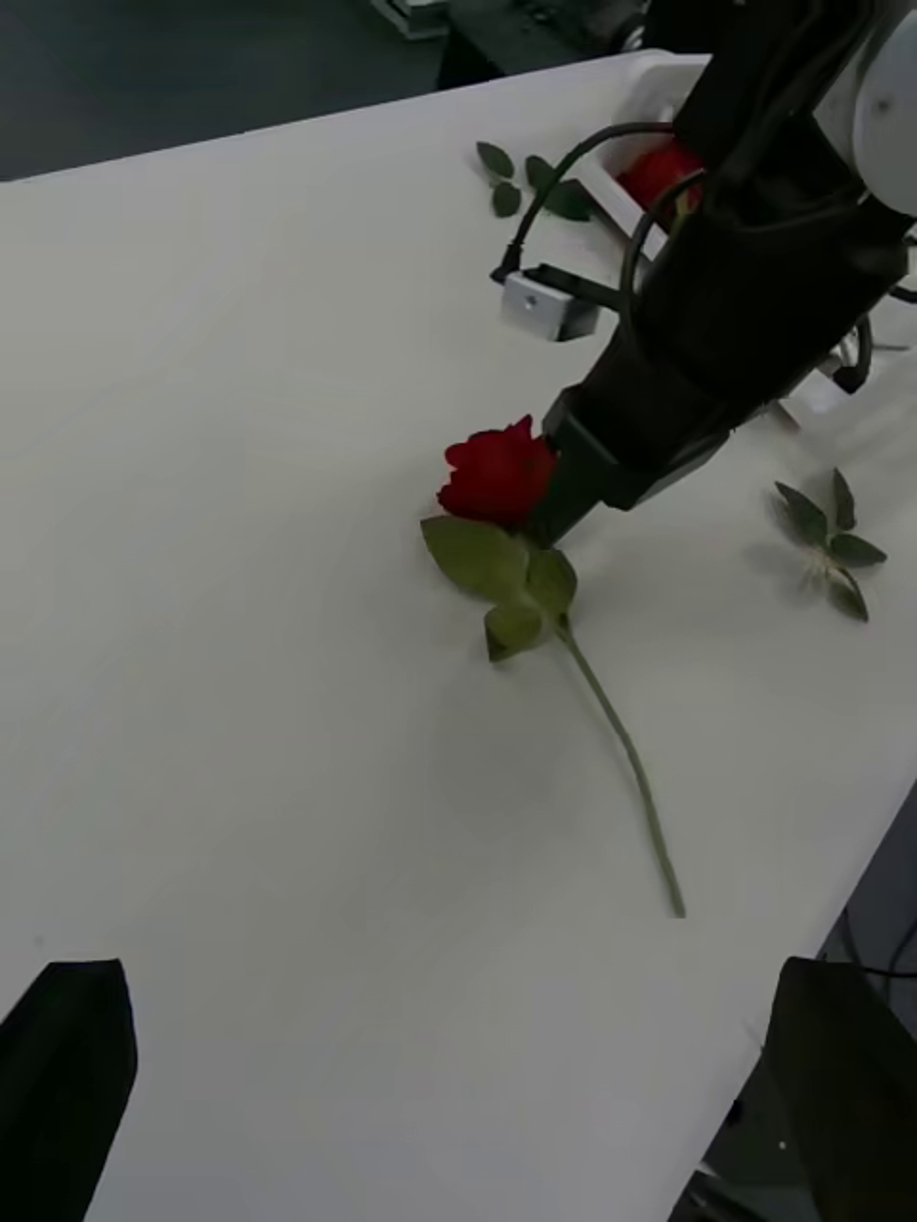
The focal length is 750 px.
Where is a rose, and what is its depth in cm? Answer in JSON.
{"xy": [501, 472], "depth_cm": 43.2}
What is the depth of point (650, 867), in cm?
42.0
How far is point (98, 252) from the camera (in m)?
0.516
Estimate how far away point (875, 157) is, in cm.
24.1
